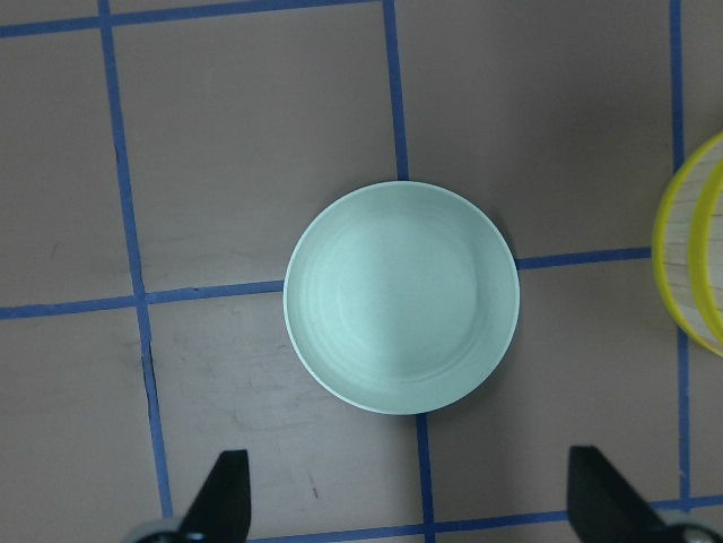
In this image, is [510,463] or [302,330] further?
[510,463]

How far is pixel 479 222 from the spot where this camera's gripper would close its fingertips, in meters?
0.31

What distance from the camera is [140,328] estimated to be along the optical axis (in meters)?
0.47

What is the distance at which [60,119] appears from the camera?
45.1 centimetres

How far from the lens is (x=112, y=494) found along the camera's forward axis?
485 millimetres

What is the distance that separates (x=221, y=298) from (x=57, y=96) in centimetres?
22.3

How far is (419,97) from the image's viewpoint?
45.1 centimetres

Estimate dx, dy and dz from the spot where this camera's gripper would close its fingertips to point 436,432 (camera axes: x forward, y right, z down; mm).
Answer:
(320, 53, 91)

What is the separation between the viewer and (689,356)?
0.47 meters

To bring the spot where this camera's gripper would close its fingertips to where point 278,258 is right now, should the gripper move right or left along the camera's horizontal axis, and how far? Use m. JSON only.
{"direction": "left", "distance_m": 0.090}

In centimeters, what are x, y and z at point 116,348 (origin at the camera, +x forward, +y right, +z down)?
(47.1, -22.5, 7.1)

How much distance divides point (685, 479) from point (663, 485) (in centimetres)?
2.1

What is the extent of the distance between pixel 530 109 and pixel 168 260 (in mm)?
344

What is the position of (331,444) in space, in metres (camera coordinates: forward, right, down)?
(0.481, -0.032, 0.160)

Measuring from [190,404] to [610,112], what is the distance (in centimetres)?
45.5

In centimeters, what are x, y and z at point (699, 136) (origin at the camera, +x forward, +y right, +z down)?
(45.6, 29.2, -11.8)

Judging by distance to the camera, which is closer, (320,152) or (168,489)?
(320,152)

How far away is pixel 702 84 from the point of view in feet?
1.48

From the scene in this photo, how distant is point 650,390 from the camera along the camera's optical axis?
1.568ft

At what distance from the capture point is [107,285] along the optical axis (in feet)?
1.53

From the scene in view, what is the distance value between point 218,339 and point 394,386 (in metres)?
0.16

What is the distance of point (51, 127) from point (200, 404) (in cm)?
27.6

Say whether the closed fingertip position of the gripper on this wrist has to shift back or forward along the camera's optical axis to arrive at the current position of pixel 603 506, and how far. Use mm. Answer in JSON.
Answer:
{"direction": "back", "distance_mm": 36}

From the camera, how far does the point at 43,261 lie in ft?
1.52

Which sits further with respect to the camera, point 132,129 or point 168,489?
point 168,489
